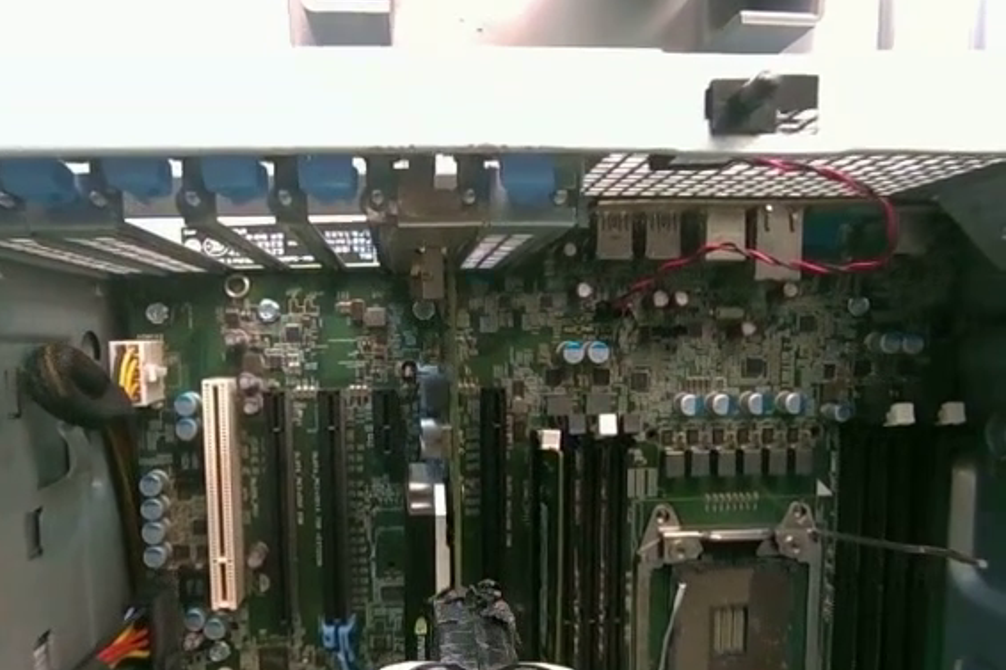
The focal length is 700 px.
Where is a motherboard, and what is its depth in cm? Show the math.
Pixel: (550, 429)
Opposite edges: (141, 447), (841, 480)
Apparent span = √((841 - 141)² + (480 - 447)²) = 701 px
Physical span ≈ 27.5 cm
Distance = focal length · physical span / apparent span = 700 · 27.5 / 701 = 27.5 cm
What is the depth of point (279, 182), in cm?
15.2
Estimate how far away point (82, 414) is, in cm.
20.5
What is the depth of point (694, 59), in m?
0.116
